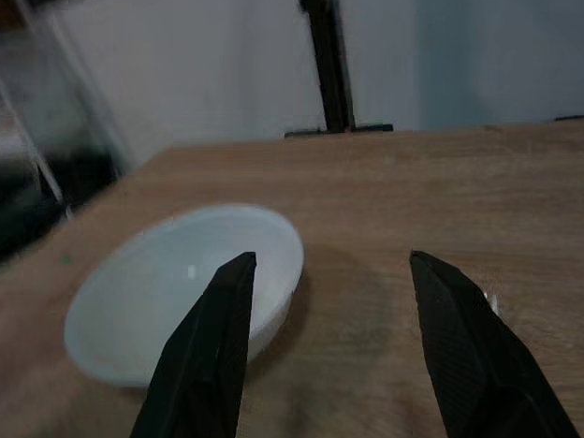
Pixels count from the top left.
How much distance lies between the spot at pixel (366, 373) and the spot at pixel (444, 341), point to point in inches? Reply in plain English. In the real scene, the spot at pixel (366, 373) and the spot at pixel (444, 341) are separated by 4.9 inches, point to point.
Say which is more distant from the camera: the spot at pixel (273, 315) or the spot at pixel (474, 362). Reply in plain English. Of the spot at pixel (273, 315) and the spot at pixel (474, 362), the more remote from the camera is the spot at pixel (273, 315).
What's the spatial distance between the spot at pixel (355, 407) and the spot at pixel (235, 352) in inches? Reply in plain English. The spot at pixel (235, 352) lies at a distance from the spot at pixel (355, 407) of about 5.1 inches.
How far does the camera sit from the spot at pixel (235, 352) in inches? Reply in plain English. The z-distance from the camera to the spot at pixel (235, 352) is 3.1 inches.
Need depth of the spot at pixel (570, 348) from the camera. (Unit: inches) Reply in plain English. The camera is separated from the spot at pixel (570, 348) by 7.2 inches.
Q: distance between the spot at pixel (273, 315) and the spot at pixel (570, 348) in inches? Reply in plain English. Going straight from the spot at pixel (273, 315) to the spot at pixel (570, 348) covers 5.7 inches.
